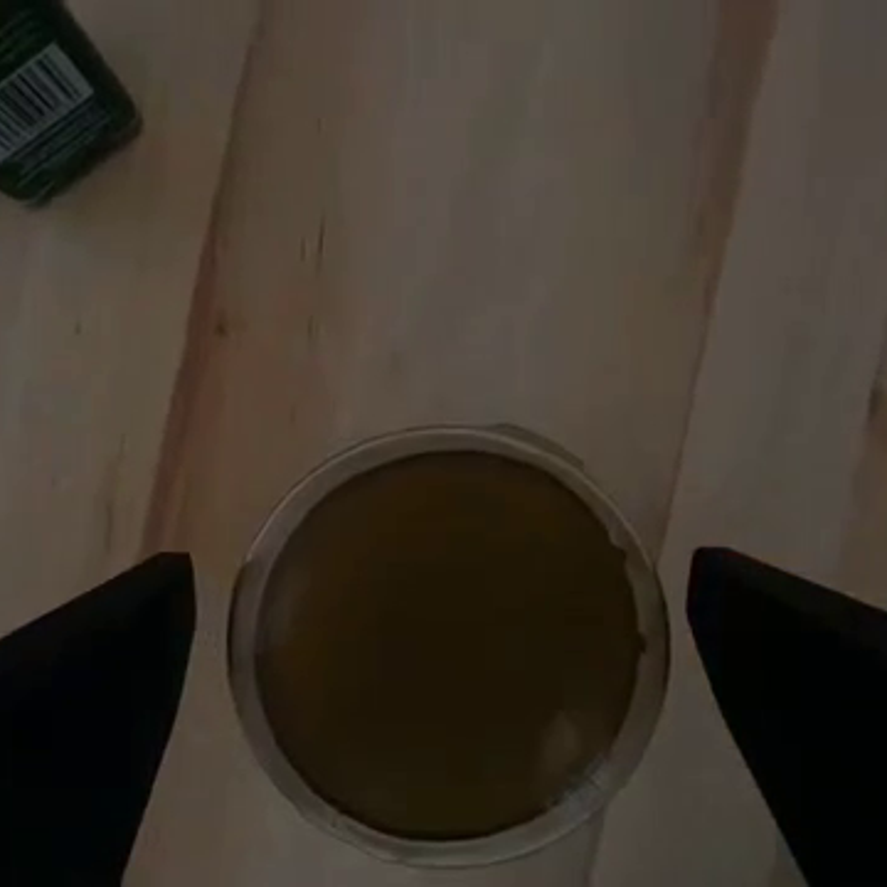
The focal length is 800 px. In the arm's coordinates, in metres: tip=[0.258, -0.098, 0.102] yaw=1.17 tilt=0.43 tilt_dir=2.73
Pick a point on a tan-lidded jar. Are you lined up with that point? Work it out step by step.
Tan-lidded jar: pixel (447, 636)
Where the gripper would land: (446, 590)
Gap right in the image ≈ -0.001 m
Gap up in the image ≈ -0.005 m
Image right, in the arm's axes = (cos(yaw), sin(yaw)) = (cos(1.17), sin(1.17)) = (0.390, 0.921)
Image up, in the arm's axes = (-sin(yaw), cos(yaw)) = (-0.921, 0.390)
Move = gap right · image right + gap up · image up = -0.001 · (0.390, 0.921) + (-0.005) · (-0.921, 0.390) = (0.004, -0.003) m
Goal = tip + move = (0.258, -0.098) + (0.004, -0.003) = (0.262, -0.101) m
Distance to move = √(0.004² + (-0.003)²) = 0.005 m
Lined up (within 0.02 m)? 0.005 < 0.02, so yes
